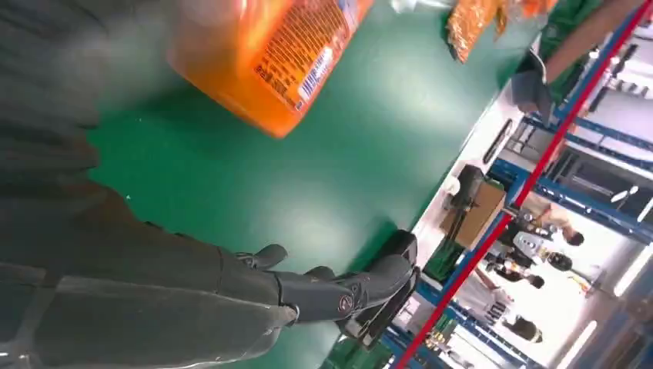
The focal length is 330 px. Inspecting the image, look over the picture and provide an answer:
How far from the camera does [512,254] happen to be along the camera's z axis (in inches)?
141.97

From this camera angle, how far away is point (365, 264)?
2.312 ft

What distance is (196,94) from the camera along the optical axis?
22.5 cm

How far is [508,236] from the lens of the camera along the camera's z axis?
3.569m

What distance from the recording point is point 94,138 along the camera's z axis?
19.0cm

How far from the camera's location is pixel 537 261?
3.428 m

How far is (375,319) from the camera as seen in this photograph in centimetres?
84.0

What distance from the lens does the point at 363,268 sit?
27.99 inches
